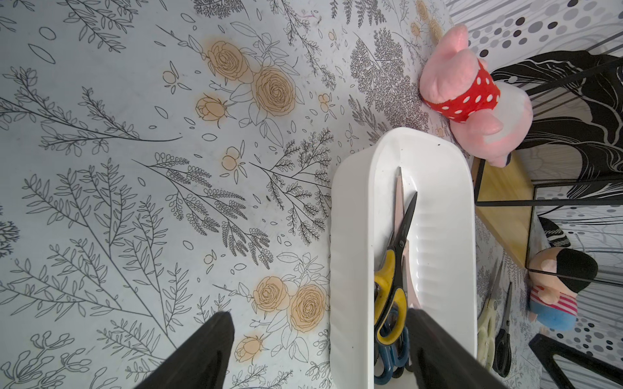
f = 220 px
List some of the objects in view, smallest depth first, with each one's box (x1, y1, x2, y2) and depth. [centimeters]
blue-handled scissors: [374, 307, 409, 385]; 20.6 cm
yellow and black scissors: [374, 192, 417, 346]; 21.4 cm
white plastic container: [330, 127, 477, 389]; 25.4 cm
pink plush toy: [420, 25, 533, 167]; 26.3 cm
cream-handled scissors: [477, 263, 503, 370]; 36.2 cm
black-handled scissors: [493, 282, 513, 377]; 39.2 cm
doll with black hair: [528, 247, 598, 331]; 46.8 cm

